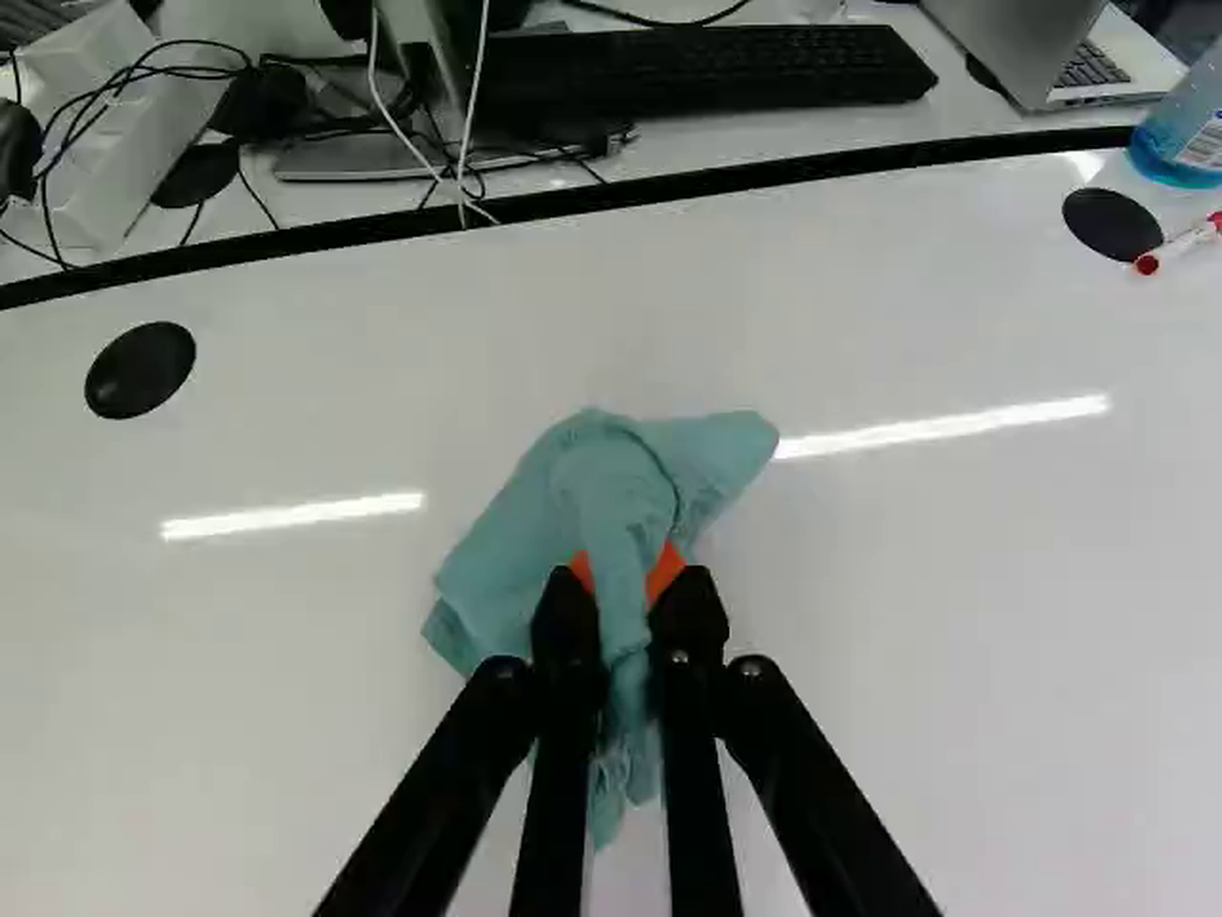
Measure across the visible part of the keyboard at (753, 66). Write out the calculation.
Real size: about 41.9 cm
Endpoints: (482, 82), (919, 57)
Size in the image = sqrt((919 - 482)^2 + (82 - 57)^2) = 438 px
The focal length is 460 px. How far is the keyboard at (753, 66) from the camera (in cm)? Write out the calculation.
Depth = focal length * real size / size in the image = 460 * 41.9 / 438 = 44.0 cm
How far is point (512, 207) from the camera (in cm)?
41.2
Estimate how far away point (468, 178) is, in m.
0.41
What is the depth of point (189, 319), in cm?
37.2
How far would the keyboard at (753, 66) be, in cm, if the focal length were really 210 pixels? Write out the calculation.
Depth = focal length * real size / size in the image = 210 * 41.9 / 438 = 20.1 cm
